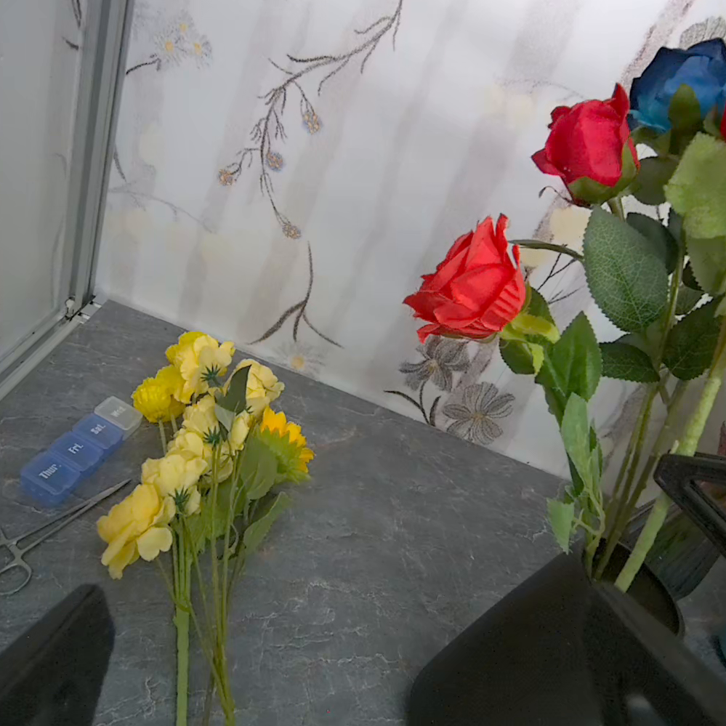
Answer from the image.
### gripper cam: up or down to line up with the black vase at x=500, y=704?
Down

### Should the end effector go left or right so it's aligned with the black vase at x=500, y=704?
Right

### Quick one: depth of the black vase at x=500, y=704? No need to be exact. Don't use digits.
Thirty-one centimetres

